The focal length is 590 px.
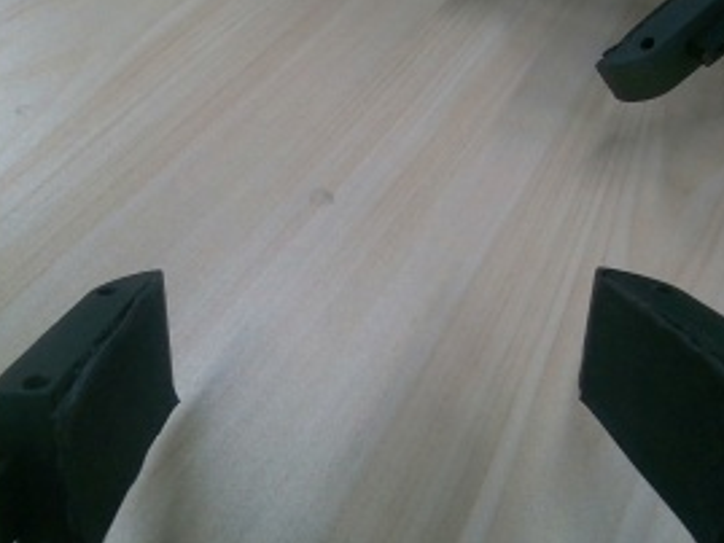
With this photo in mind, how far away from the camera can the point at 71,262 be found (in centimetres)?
13.1

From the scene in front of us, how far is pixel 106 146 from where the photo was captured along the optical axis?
15.1 centimetres

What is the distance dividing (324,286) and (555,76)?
11.4cm

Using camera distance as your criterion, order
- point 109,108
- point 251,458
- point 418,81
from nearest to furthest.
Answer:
point 251,458 < point 109,108 < point 418,81

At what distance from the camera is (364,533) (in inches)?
4.34

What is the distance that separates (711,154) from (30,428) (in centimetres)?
19.7

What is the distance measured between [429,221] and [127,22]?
11.5 cm

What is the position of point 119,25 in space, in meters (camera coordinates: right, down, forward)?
(-0.076, -0.077, 0.177)

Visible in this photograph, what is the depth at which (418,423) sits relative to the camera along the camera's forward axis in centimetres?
12.4

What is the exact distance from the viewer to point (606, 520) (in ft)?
0.391

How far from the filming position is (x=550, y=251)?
15.4 centimetres

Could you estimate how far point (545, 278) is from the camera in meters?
0.149

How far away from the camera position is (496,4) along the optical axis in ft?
0.702

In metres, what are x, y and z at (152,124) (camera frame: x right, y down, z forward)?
(-0.058, -0.040, 0.157)

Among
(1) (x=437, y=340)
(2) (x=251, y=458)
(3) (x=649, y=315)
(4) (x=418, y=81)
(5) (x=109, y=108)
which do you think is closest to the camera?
(3) (x=649, y=315)

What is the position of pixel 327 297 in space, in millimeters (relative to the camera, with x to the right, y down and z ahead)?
(-8, 6, 137)

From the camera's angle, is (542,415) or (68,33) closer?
(542,415)

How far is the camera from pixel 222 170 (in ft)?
0.499

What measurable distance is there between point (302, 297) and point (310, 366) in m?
0.018

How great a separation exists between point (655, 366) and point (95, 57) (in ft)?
0.545

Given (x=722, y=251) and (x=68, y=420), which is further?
(x=722, y=251)

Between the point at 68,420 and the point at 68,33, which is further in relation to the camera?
the point at 68,33

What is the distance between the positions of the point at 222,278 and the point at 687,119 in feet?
0.515
